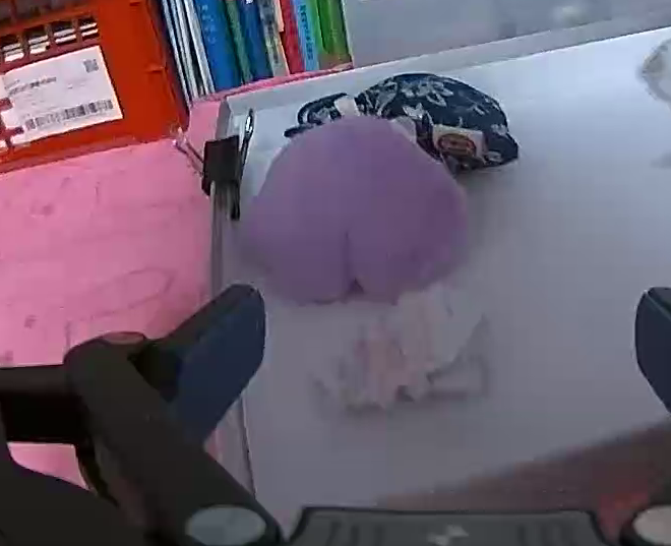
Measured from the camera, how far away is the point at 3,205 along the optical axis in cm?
37.2

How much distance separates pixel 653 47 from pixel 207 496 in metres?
0.347

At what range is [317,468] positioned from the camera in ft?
0.720

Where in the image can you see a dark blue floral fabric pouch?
(427,116)

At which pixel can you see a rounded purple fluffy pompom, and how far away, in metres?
(350, 218), 0.266 metres

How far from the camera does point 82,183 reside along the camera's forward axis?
375 mm

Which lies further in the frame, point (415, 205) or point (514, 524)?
point (415, 205)

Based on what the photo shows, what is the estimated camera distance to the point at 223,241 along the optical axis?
27.5 centimetres

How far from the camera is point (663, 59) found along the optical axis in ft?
1.090

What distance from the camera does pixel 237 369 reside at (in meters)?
0.134

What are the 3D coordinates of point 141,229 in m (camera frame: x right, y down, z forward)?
(-0.087, -0.017, 0.336)

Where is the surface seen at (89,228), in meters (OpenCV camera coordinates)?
(-0.115, -0.017, 0.344)

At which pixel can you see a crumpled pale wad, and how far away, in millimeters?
[403, 361], 234 millimeters

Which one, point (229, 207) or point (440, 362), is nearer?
point (440, 362)

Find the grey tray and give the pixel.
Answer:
(656, 400)

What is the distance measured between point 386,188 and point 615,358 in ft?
0.323

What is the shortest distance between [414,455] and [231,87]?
261 mm

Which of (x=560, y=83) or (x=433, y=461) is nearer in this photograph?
(x=433, y=461)

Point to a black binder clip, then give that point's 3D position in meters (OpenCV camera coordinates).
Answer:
(224, 160), at (-0.045, -0.045, 0.304)

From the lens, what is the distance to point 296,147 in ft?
0.916

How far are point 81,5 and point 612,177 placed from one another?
268 millimetres

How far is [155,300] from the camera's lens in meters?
0.298
